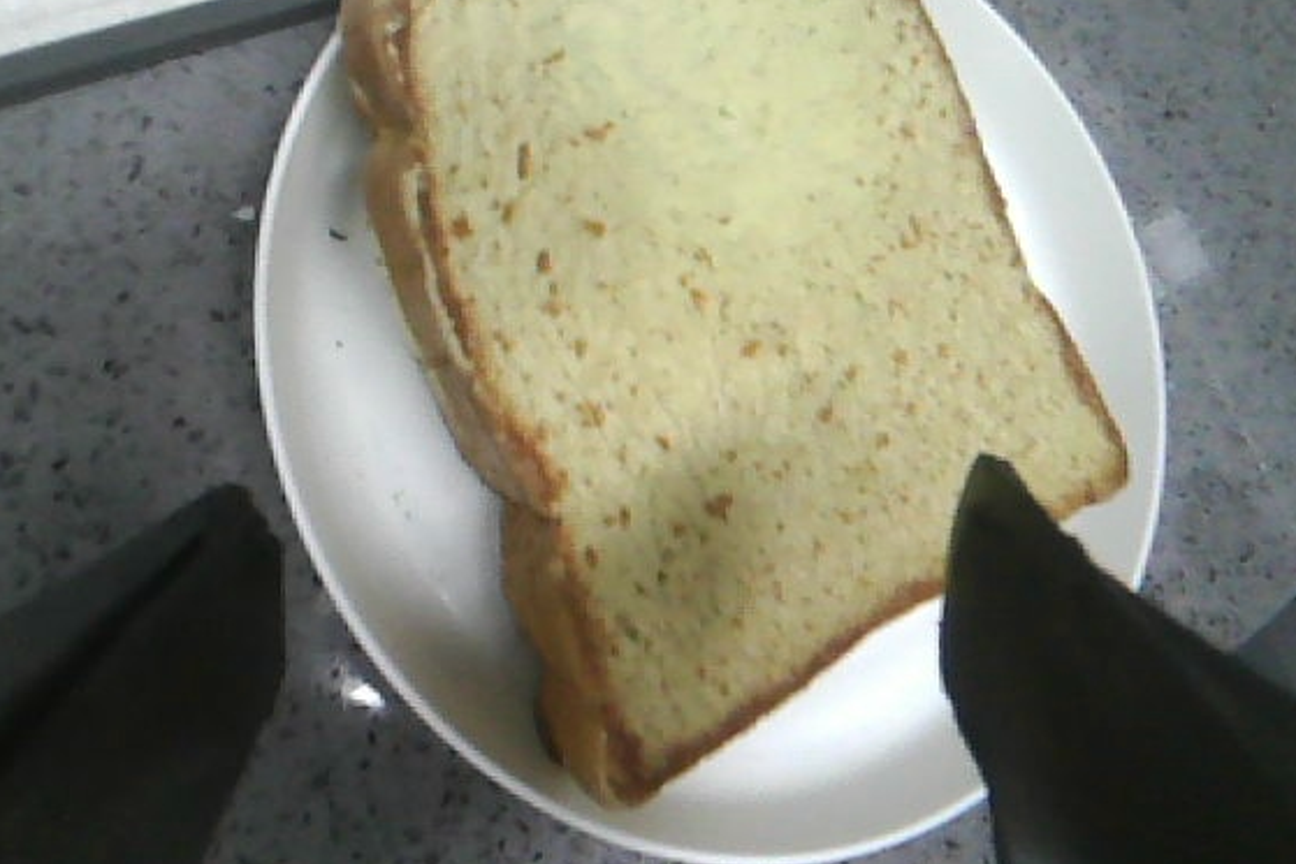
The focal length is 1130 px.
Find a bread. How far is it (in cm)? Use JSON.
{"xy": [692, 265], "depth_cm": 18.0}
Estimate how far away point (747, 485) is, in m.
0.179
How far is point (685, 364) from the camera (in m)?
0.177
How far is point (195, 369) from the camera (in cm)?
18.9
